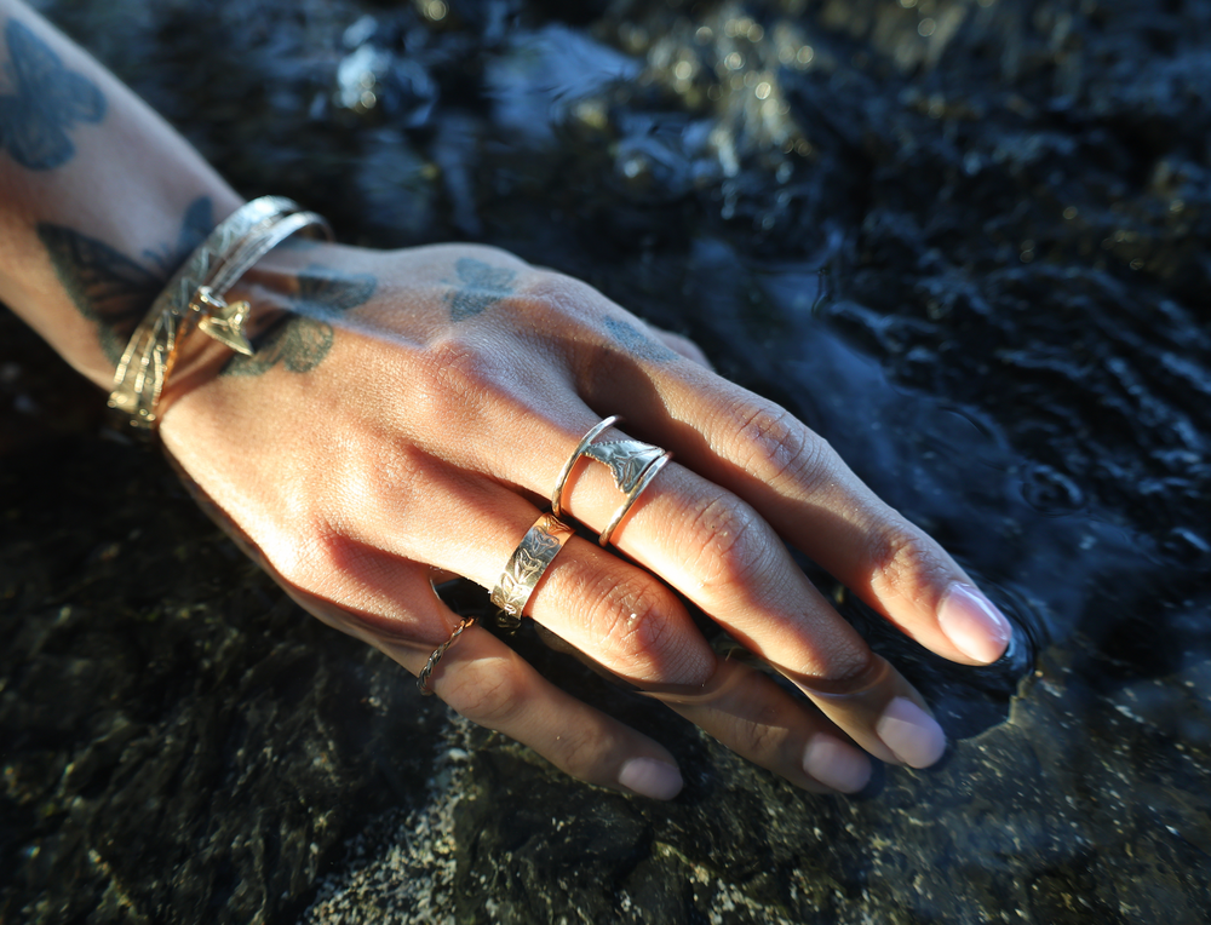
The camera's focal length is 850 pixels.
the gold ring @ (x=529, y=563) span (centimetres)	2
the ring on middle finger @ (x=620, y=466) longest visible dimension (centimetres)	2
